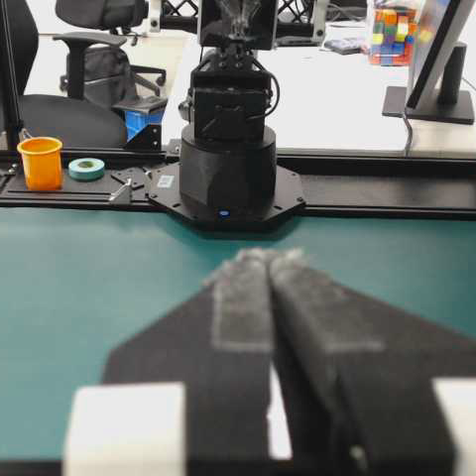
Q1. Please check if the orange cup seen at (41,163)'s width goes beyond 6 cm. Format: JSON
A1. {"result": false}

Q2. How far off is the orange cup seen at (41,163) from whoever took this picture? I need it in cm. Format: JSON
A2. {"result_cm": 79.8}

